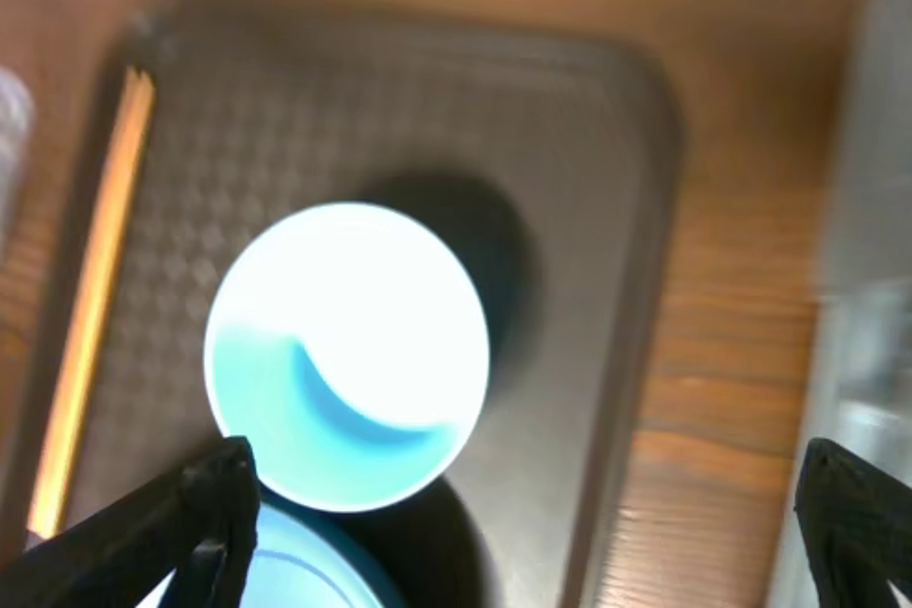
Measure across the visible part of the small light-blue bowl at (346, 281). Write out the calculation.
True size: about 12.1 cm
Edge pixels: (346, 203), (346, 510)
Apparent size = 510 - 203 = 307 px
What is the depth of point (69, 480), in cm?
30.8
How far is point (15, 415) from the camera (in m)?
0.32
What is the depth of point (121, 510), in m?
0.07
